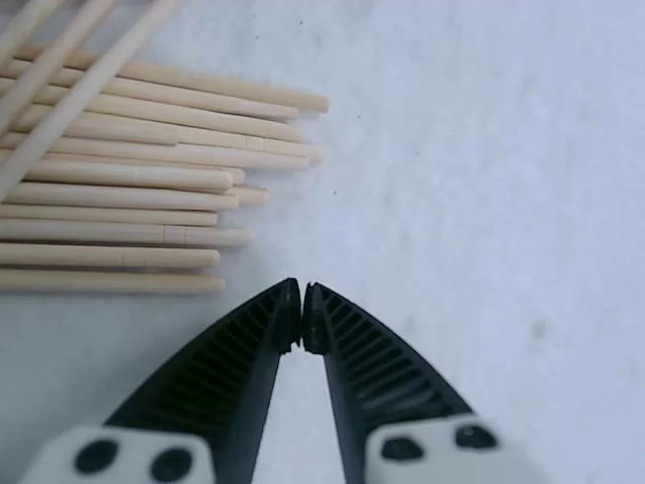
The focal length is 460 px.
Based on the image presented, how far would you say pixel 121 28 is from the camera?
5.65 inches

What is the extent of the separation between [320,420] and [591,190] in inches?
5.61

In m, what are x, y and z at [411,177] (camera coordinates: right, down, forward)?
(0.035, -0.021, 0.167)

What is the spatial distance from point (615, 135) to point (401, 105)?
0.10 metres

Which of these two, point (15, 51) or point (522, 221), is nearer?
point (15, 51)

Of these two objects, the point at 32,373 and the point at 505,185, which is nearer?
the point at 32,373

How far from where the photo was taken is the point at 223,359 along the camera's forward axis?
10.1 cm

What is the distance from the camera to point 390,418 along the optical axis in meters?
0.08

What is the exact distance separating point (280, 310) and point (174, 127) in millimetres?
64

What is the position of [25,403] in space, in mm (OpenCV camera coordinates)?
(-80, 46, 125)

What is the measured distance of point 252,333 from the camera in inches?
4.38

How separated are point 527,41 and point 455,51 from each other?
3.5 cm

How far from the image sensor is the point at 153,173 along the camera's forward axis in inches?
5.22

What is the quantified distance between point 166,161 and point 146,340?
5.3 centimetres

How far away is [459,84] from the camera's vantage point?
0.18 meters

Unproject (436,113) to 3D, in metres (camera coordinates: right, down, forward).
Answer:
(0.045, -0.046, 0.173)

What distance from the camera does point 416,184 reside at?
167 mm

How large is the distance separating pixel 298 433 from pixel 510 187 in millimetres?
119

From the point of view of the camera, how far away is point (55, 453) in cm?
7.3

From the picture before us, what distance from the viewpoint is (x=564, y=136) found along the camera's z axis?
0.619 feet
